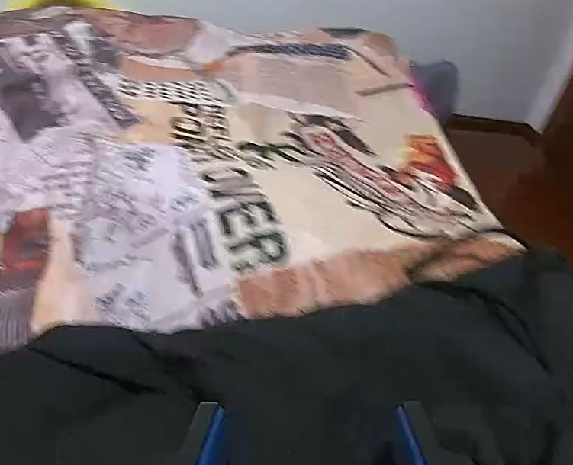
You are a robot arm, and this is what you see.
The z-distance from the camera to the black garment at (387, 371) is 27.2 cm.
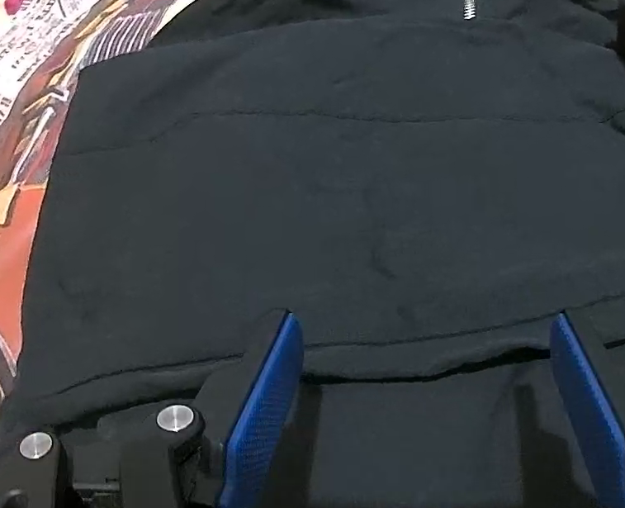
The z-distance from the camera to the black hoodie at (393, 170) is 20.9 cm.
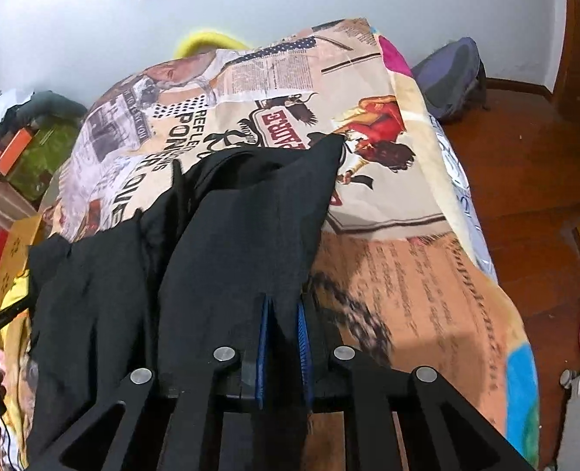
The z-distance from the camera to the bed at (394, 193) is 29.2 cm.
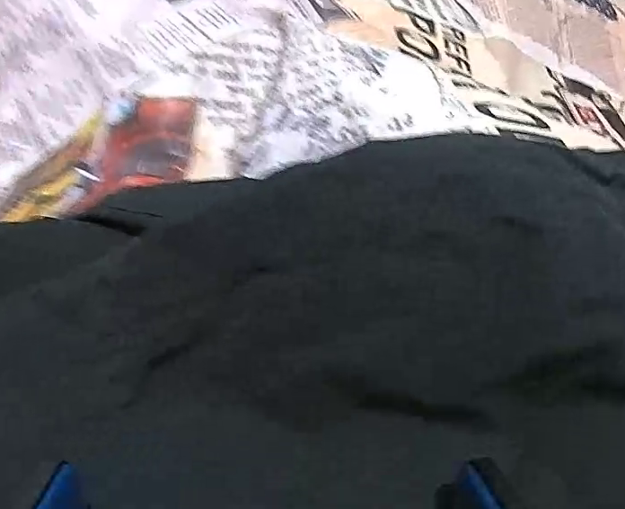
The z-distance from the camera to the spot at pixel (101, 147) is 27.6 cm.
